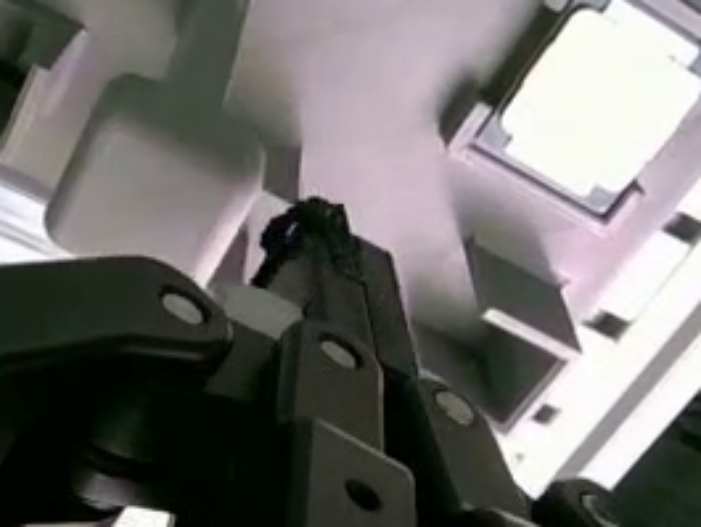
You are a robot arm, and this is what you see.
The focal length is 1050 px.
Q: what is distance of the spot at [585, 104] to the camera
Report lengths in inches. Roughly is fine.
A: about 12 inches
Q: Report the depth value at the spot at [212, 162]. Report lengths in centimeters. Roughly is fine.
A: about 17 centimeters
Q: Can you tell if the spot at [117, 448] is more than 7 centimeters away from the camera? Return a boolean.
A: true
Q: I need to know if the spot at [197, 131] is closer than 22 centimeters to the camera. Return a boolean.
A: true
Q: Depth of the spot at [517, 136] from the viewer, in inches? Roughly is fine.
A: about 12 inches
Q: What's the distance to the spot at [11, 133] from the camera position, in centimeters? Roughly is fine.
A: about 27 centimeters
